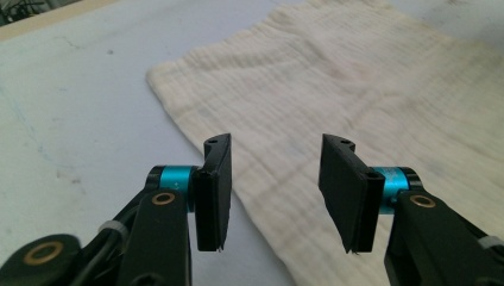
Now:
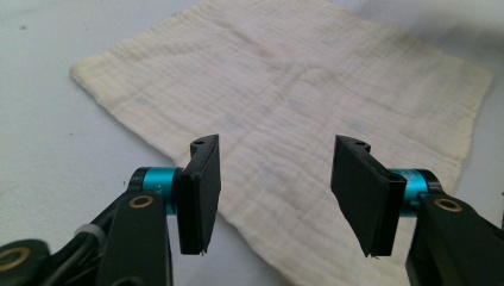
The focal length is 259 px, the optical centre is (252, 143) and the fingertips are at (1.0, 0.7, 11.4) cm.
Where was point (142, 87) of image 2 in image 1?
[206, 98]
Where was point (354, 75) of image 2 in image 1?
[437, 105]
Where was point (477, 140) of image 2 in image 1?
out of view
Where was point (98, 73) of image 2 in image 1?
[169, 80]
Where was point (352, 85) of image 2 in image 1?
[434, 117]
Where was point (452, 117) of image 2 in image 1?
out of view
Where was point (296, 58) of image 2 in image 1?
[371, 82]
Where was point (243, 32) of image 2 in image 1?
[315, 44]
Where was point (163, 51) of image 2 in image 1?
[232, 63]
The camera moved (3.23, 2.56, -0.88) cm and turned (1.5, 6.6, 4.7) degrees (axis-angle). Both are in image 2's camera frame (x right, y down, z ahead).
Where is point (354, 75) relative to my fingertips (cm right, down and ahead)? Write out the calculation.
Same point in image 1: (437, 105)
Lens distortion: small
Corrected for the turn = (437, 105) rotated by (-1.5, -6.6, -4.7) degrees = (392, 102)
Parallax in x = 392 - 354 = 38 px
Pixels from centre = 392 - 252 = 140 px
Depth = (focal length * move right - pixels from centre * move ahead) / parallax = (259 * 3.23 - 140 * (-0.88)) / 38 = (836.57 - (-123.2)) / 38 = 959.77 / 38 = 25.3 cm
Right of the camera = (x - centre x) * depth / focal length = (354 - 252) * 25.3 / 259 = 10.0 cm
Down from the camera = (y - centre y) * depth / focal length = (75 - 143) * 25.3 / 259 = -6.6 cm
From the fingertips = (right, down, depth) - fingertips = (10.0, -6.6, 25.3) - (1.0, 0.7, 11.4) = (9.0, -7.3, 13.9) cm
Between the fingers? no
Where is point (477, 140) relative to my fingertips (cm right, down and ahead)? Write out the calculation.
Same point in image 1: out of view, so can't triangulate
Depth ~ 20.7 cm
Right of the camera ~ 18.2 cm
Down from the camera ~ -0.2 cm
From the fingertips = (right, down, depth) - fingertips = (18.2, -0.2, 20.7) - (1.0, 0.7, 11.4) = (17.2, -0.9, 9.3) cm
Between the fingers? no
